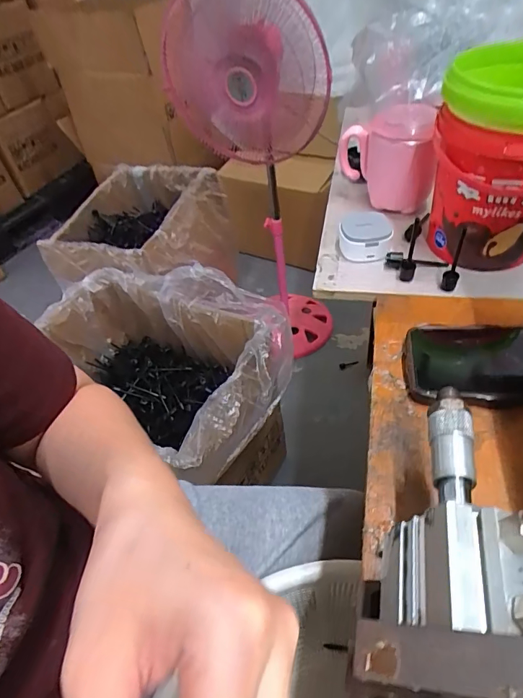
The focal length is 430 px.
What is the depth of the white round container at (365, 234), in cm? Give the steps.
Edge pixels: (338, 235), (393, 235)
Actual span ≈ 5.9 cm
Apparent span = 393 − 338 = 55 px
Distance = focal length × actual span / apparent span = 430 × 5.9 / 55 = 46.1 cm
